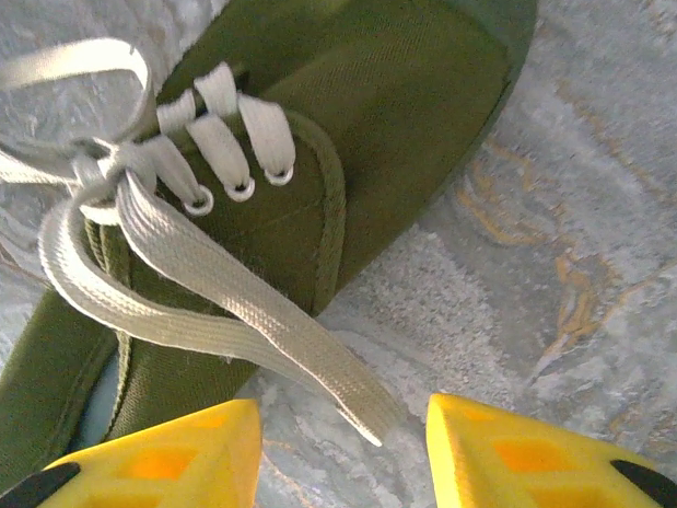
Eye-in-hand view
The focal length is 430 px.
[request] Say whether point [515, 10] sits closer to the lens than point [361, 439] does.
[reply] Yes.
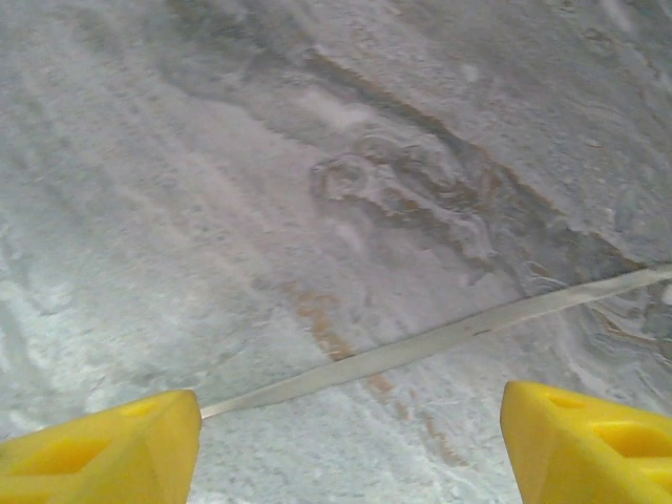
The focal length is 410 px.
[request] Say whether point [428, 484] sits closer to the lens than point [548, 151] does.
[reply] Yes.
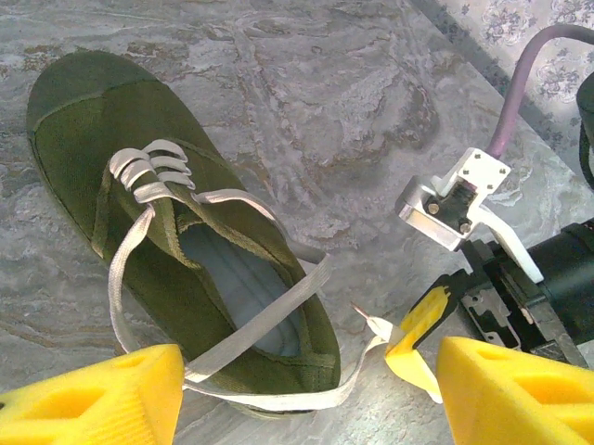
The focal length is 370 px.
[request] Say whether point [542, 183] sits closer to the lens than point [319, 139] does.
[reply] No.
